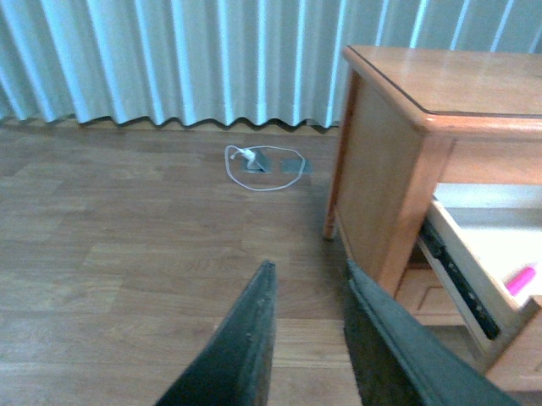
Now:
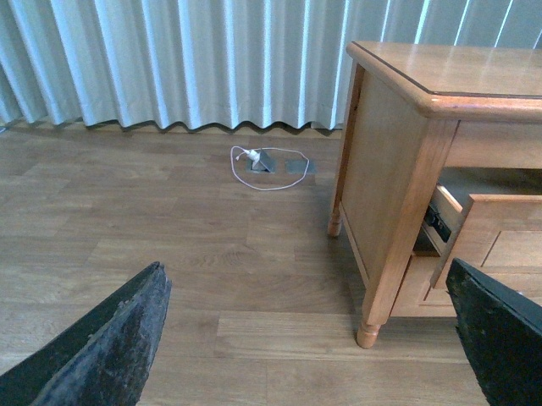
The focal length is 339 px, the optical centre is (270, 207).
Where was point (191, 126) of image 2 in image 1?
[186, 122]
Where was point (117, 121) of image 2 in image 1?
[110, 117]
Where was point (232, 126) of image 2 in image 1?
[227, 122]
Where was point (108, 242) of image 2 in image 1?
[102, 246]
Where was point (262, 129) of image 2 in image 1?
[258, 126]
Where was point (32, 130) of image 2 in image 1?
[23, 128]
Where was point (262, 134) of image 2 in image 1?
[257, 131]
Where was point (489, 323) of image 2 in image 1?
on the gripper
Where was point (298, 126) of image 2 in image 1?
[294, 123]
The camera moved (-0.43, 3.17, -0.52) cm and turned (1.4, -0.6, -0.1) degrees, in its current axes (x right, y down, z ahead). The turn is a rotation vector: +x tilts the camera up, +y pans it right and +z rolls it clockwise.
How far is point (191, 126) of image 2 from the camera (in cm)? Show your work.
Match in image 1: (186, 122)
Lens distortion: small
Corrected for the turn = (186, 122) rotated by (-1.4, 0.6, 0.1) degrees = (190, 131)
Disparity in y = 131 − 126 = 5 px, too small to triangulate
Depth ≈ 159.3 cm
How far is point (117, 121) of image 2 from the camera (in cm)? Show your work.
Match in image 1: (110, 117)
Lens distortion: small
Corrected for the turn = (110, 117) rotated by (-1.4, 0.6, 0.1) degrees = (115, 126)
Disparity in y = 126 − 121 = 5 px, too small to triangulate
Depth ≈ 165.2 cm
